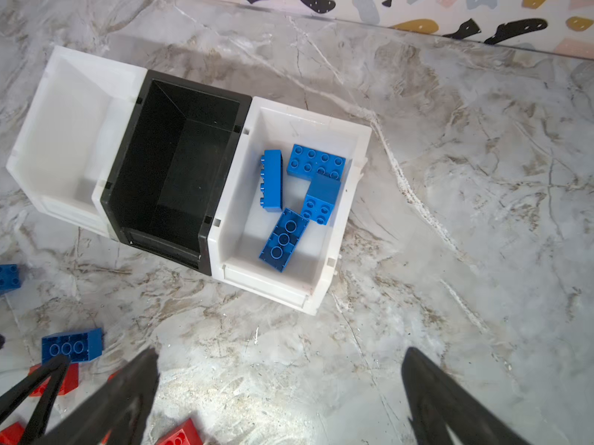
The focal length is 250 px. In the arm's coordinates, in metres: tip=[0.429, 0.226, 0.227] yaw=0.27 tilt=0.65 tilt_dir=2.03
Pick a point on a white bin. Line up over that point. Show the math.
White bin: at (277, 292)
Going straight down, the gripper lands at: (300, 300)
Gap right in the picture ~ -0.025 m
Gap up in the picture ~ 0.007 m
Picture right, in the arm's axes = (cos(yaw), sin(yaw)) = (cos(0.27), sin(0.27)) = (0.964, 0.267)
Picture up, in the arm's axes = (-sin(yaw), cos(yaw)) = (-0.267, 0.964)
Move = gap right * picture right + gap up * picture up = -0.025 * (0.964, 0.267) + 0.007 * (-0.267, 0.964) = (-0.026, 0.000) m
Goal = tip + move = (0.429, 0.226) + (-0.026, 0.000) = (0.403, 0.226) m
Length of the move = sqrt((-0.026)**2 + 0.000**2) = 0.026 m
Lined up to begin with (within 0.02 m)? 0.026 >= 0.02, so no
